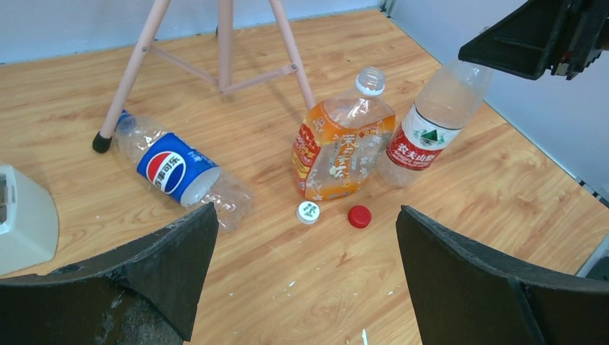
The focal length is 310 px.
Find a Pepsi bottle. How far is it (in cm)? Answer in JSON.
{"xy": [176, 168], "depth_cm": 36.7}
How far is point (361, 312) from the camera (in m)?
0.367
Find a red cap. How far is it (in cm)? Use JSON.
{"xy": [360, 215], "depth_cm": 43.1}
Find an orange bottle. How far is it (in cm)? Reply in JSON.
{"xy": [347, 127], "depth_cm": 33.4}
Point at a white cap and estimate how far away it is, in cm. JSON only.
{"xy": [307, 212], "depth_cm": 41.5}
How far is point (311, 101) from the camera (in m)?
0.424
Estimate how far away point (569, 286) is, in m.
0.060
